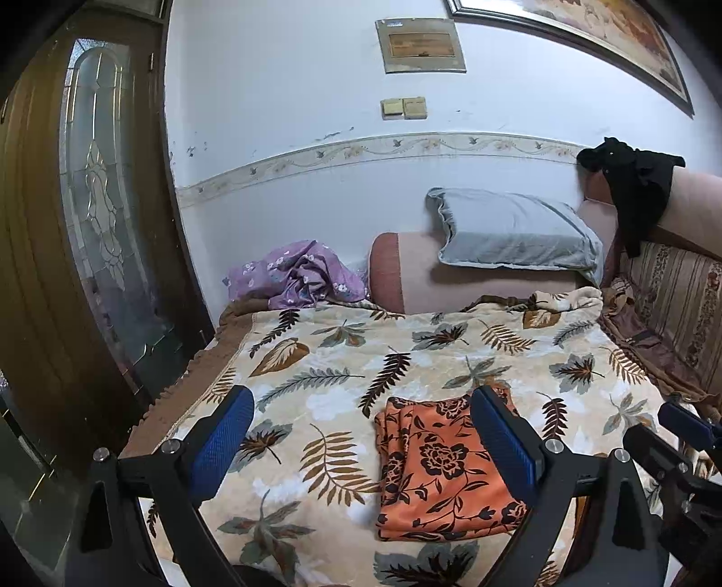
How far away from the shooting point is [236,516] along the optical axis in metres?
0.299

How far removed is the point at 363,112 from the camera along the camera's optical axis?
796 mm

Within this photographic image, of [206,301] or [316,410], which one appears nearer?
[316,410]

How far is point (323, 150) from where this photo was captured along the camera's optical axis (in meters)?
0.866

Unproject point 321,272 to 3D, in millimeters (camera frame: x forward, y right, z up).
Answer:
(727, -101, 100)

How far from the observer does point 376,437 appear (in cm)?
44.2

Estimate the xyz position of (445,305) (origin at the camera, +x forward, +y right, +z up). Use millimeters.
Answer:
(748, 238, 16)

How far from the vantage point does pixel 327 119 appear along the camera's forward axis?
81.5 cm

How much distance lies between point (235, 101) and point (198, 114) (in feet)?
0.603

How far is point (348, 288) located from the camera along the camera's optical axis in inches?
30.28

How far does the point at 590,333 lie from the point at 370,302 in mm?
676

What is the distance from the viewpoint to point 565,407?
1.363ft

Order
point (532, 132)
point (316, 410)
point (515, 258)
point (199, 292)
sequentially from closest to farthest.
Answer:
point (316, 410), point (515, 258), point (532, 132), point (199, 292)

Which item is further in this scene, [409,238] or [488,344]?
[409,238]

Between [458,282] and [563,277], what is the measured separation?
1.184 feet

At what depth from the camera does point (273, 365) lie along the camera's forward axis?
0.654 meters

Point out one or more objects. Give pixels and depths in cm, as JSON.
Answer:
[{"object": "crumpled purple garment", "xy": [298, 276], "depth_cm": 73.8}, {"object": "leaf-patterned blanket", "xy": [316, 361], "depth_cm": 65.4}, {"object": "grey pillow", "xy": [510, 235], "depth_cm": 63.0}]

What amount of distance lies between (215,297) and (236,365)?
0.614 meters
